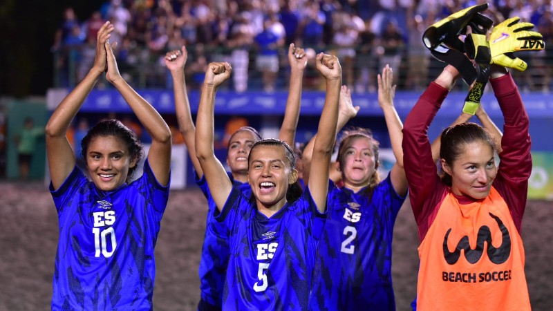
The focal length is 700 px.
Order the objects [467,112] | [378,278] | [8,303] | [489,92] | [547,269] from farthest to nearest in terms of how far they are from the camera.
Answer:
[489,92], [547,269], [8,303], [378,278], [467,112]

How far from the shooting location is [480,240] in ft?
11.1

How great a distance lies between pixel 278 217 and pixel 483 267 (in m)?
1.06

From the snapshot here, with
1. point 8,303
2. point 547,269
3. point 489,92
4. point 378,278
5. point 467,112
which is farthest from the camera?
point 489,92

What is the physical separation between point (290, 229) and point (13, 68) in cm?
2162

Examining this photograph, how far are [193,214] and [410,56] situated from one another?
5.79 metres

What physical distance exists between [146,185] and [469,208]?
68.2 inches

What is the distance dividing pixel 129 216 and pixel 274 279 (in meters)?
0.87

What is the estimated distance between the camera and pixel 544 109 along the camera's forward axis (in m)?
14.0

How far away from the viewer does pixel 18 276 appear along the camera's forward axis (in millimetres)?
8250

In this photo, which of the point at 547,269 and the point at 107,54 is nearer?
the point at 107,54

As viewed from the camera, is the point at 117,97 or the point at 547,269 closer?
the point at 547,269

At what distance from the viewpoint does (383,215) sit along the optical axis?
4.47m

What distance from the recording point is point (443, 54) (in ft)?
11.1

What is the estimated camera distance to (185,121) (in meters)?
4.48

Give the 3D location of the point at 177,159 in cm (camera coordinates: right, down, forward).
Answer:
(-220, 8, 1569)

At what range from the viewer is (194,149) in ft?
14.7

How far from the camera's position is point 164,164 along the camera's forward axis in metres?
3.91

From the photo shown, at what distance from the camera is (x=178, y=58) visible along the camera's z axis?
14.5 feet

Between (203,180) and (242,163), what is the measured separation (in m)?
0.28

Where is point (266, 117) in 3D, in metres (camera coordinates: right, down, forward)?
(-0.22, -0.84, 15.66)

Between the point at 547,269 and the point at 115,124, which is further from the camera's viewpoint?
the point at 547,269

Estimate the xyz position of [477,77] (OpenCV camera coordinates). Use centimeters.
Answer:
(94, -37, 330)
